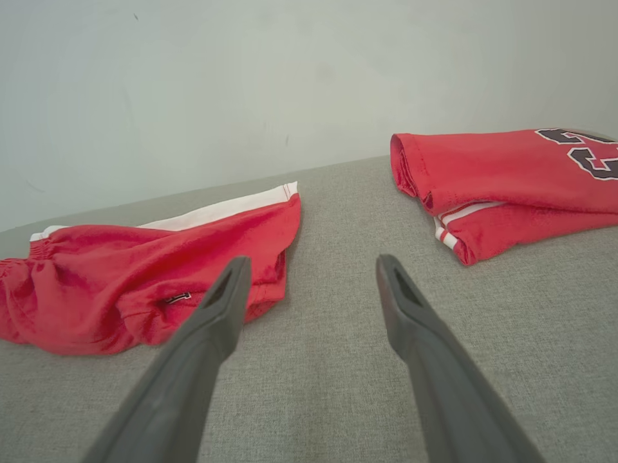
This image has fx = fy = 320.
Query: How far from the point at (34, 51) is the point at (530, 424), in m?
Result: 0.775
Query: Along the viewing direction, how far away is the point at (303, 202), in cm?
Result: 34.6
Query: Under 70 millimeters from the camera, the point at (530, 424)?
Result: No.
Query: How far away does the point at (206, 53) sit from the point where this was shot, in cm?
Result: 50.4
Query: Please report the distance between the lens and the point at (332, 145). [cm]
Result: 57.6
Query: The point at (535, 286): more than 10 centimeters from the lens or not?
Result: Yes.
